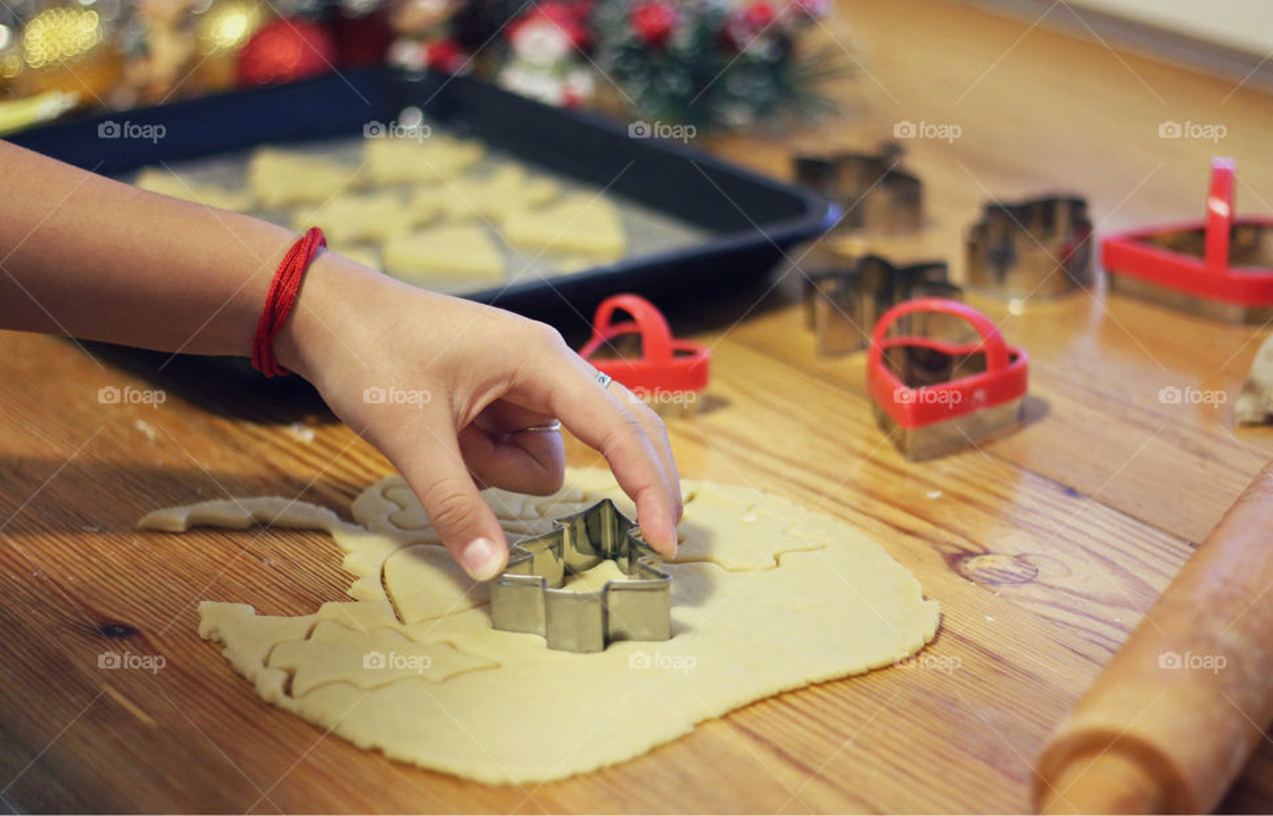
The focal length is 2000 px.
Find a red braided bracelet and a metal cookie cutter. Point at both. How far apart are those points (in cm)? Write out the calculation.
Red braided bracelet: pixel (283, 300), depth ~ 67.9 cm
Metal cookie cutter: pixel (585, 609), depth ~ 64.8 cm
Gap across the image ~ 14.5 cm
Depth gap = 67.9 - 64.8 = 3.1 cm
Straight-line distance = sqrt(gap across the image**2 + depth gap**2) = sqrt(14.5**2 + 3.1**2) = 14.8 cm
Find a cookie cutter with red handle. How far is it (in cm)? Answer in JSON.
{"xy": [943, 381], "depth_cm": 80.5}
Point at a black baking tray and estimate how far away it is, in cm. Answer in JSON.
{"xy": [508, 128], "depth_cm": 109.6}
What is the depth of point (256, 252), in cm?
68.2
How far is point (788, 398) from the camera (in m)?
0.84
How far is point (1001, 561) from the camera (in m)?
0.71
